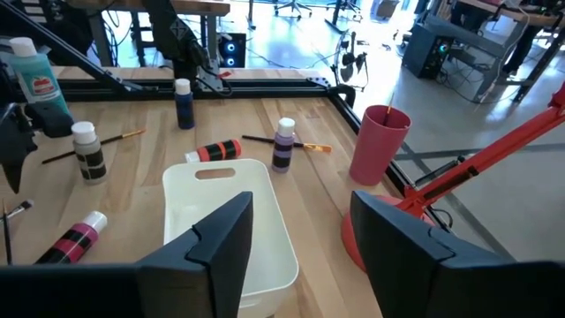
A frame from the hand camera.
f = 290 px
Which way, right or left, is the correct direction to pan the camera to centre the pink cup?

right

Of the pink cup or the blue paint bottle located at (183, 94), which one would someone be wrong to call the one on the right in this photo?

the blue paint bottle

